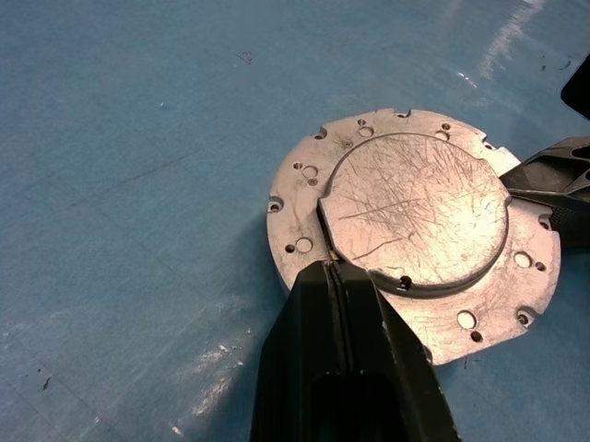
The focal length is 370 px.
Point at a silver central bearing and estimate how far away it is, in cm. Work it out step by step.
Pixel: (390, 191)
Edges: (285, 158), (550, 295)
Span in pixels = √((550 - 285)² + (295 - 158)²) = 298 px
True span ≈ 9.3 cm
Distance from the camera = focal length · true span / span in pixels = 370 · 9.3 / 298 = 11.5 cm
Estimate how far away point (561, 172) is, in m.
0.131
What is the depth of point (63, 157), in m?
0.160
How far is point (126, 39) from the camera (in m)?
0.204
